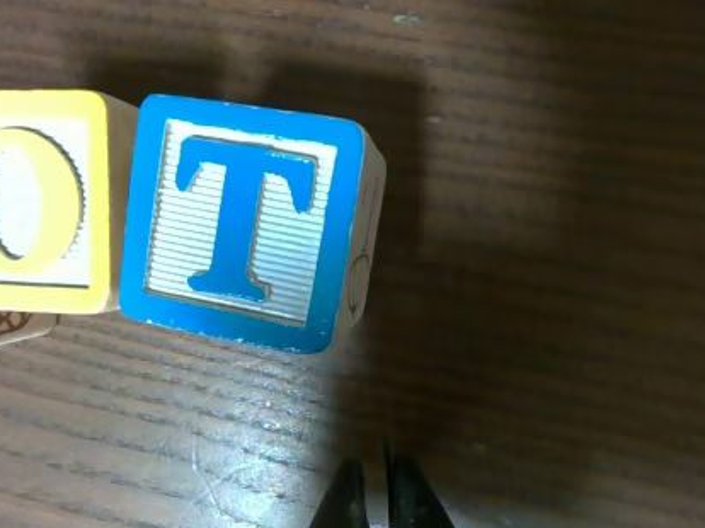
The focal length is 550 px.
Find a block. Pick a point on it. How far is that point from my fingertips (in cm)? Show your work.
Where the fingertips would meet: at (362, 506), depth ≈ 9.5 cm
Block: at (257, 179), depth ≈ 7.0 cm
Forward = object depth - fingertip depth = 7.0 - 9.5 = -2.5 cm
Right of the fingertips ≈ -1.3 cm
Down from the fingertips ≈ -5.1 cm
Total distance = √(forward² + right² + down²) = √((-2.5)² + (-1.3)² + (-5.1)²) = 5.8 cm
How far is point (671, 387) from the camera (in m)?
0.095
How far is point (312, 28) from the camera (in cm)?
9.6
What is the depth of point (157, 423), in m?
0.109
